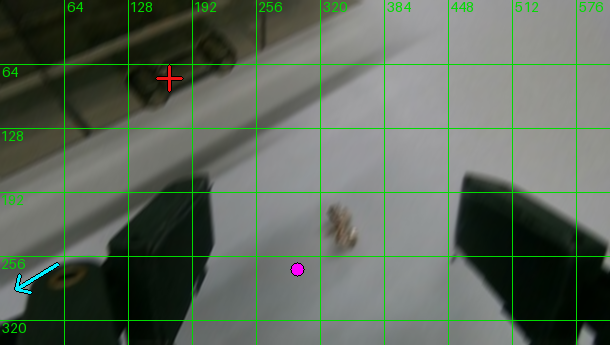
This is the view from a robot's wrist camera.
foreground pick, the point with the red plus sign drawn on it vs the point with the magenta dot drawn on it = The point with the red plus sign drawn on it
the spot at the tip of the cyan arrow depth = 119 mm
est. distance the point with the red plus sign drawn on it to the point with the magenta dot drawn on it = 81 mm
